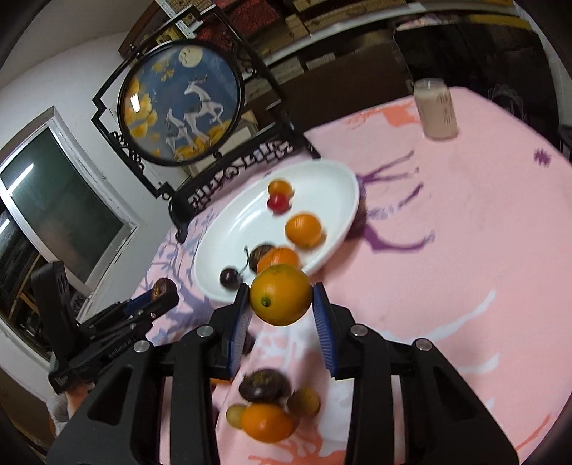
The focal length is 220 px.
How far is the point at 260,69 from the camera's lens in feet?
1.189

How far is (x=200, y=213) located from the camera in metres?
0.554

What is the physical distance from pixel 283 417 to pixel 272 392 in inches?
0.91

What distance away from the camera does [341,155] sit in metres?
0.380

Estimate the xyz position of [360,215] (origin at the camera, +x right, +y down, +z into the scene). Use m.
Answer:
(0.092, -0.021, 0.252)

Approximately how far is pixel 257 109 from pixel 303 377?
1.248m

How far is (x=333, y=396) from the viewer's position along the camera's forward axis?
0.131 meters

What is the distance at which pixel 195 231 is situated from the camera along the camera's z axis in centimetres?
49.8

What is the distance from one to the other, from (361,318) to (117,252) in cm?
145.8

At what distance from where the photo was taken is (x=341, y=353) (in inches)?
2.67

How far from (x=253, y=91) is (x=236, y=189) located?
87.6cm

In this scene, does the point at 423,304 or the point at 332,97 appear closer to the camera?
the point at 423,304

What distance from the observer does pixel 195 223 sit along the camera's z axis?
532 millimetres

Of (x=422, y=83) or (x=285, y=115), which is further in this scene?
(x=285, y=115)

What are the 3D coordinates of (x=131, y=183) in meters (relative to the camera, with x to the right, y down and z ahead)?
(-0.972, -0.321, 1.143)

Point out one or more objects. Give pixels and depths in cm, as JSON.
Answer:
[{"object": "round deer screen", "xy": [134, 104], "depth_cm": 35.3}]

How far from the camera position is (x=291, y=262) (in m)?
0.207

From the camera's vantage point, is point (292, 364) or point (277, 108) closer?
point (292, 364)
